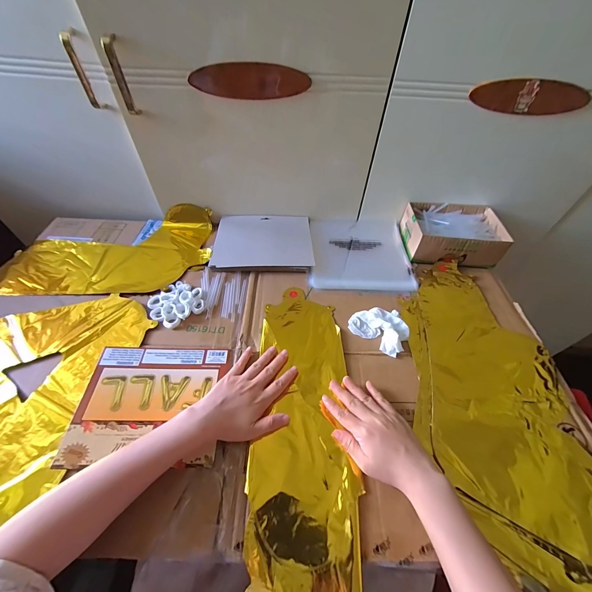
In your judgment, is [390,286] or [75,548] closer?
[75,548]

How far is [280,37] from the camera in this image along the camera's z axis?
984 millimetres

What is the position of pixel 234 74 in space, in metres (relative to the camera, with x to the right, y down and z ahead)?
(-0.100, -0.361, 0.454)

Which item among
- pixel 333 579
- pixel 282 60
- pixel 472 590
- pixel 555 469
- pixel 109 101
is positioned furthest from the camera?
pixel 282 60

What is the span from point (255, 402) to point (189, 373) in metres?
0.120

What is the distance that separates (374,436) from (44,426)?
43.8cm

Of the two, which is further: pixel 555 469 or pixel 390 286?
pixel 390 286

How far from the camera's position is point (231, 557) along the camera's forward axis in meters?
0.306

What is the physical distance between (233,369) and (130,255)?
0.358 m

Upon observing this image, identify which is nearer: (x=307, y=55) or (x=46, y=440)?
(x=46, y=440)

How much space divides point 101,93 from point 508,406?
843 mm

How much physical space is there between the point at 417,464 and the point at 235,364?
10.63 inches

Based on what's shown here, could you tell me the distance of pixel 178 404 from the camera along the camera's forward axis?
1.289 ft

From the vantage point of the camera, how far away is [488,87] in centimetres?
46.3

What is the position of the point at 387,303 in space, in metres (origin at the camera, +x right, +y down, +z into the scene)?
(0.170, 0.014, 0.515)

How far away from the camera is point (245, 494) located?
33.7cm

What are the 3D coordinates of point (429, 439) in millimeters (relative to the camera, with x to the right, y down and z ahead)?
(182, 196, 379)

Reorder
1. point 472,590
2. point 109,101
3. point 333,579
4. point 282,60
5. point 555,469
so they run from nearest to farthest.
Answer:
point 472,590, point 333,579, point 555,469, point 109,101, point 282,60

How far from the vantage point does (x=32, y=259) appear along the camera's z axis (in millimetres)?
578

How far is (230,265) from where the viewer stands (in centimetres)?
56.8

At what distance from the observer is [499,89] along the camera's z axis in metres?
0.464

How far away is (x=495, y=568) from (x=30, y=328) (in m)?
0.676

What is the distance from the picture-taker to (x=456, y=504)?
290 millimetres
